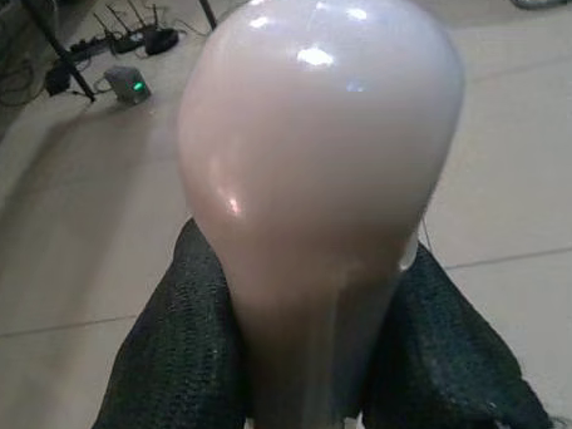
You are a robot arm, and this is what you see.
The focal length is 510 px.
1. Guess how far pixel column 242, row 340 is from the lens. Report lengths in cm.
6 cm
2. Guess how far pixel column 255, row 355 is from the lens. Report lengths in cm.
7 cm
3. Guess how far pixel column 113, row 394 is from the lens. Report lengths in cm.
6 cm
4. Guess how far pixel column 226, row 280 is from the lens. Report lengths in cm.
6 cm
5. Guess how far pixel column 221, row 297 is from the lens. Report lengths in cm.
6 cm
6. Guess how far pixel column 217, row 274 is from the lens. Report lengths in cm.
7 cm
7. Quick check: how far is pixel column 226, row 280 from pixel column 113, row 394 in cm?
2 cm
